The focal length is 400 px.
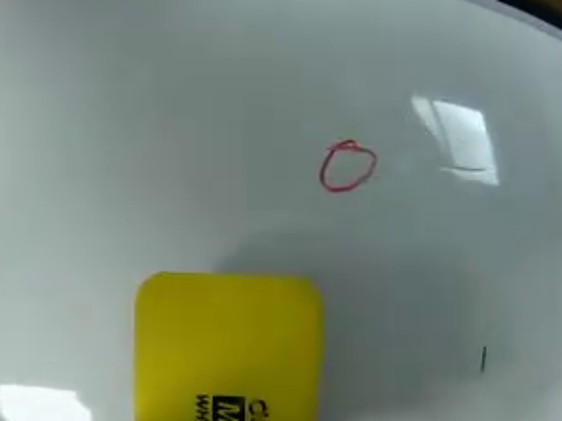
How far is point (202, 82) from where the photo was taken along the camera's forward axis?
18.5 centimetres

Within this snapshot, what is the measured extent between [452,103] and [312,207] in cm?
10.5

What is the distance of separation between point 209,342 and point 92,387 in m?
0.083

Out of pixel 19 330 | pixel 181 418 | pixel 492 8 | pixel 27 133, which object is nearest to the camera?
pixel 181 418

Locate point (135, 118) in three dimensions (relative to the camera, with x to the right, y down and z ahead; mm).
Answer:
(-66, -45, 175)

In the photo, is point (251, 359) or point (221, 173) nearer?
point (251, 359)

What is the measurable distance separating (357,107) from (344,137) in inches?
0.78

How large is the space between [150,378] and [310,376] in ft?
0.129

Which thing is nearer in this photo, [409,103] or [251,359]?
[251,359]

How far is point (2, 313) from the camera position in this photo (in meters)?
0.139

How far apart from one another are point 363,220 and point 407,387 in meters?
0.074

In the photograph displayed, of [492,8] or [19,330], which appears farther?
[492,8]

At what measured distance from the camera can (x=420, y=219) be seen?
176 mm

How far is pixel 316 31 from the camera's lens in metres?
0.203

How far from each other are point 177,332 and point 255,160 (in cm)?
9.9

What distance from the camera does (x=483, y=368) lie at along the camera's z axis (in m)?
0.159

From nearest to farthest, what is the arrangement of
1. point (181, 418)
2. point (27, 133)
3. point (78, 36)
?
point (181, 418) < point (27, 133) < point (78, 36)

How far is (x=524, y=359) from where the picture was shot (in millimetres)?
163

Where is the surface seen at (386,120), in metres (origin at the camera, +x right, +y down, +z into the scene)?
(0.052, -0.045, 0.190)

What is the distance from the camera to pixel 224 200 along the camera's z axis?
16.7 centimetres

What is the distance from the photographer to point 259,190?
17.0 cm

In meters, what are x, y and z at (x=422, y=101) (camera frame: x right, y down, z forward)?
(0.075, -0.059, 0.198)

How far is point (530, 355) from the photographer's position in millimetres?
164
